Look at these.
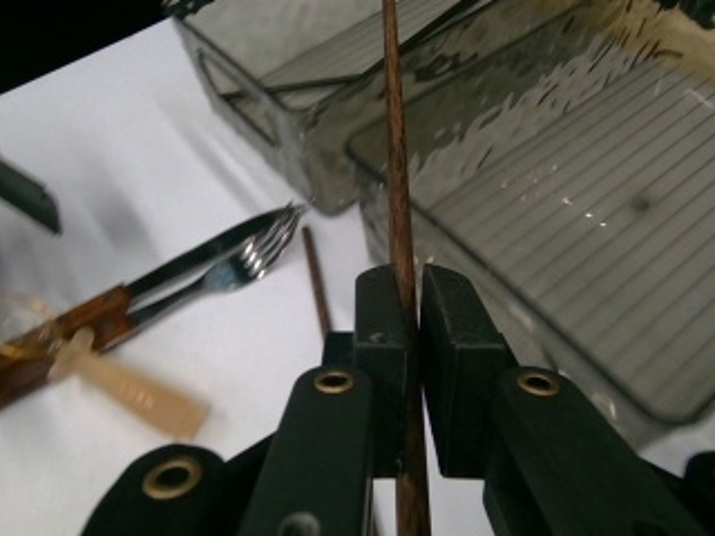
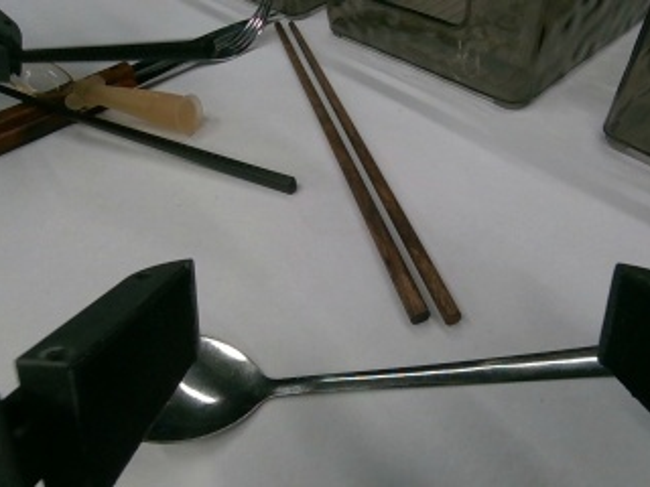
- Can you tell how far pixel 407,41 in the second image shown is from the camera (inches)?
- 9.4 inches.
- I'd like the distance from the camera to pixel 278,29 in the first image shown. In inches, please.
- 13.7 inches.
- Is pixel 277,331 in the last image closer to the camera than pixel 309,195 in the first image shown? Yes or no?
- Yes.
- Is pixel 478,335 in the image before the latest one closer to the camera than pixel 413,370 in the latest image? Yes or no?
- Yes.
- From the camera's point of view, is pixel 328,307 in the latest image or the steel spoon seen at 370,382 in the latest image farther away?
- Pixel 328,307 in the latest image.
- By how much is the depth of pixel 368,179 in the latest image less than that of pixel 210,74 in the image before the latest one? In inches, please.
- 3.8 inches.
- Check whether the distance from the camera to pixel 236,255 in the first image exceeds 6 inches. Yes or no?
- Yes.
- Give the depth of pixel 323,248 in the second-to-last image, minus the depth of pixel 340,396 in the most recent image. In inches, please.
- 5.2 inches.
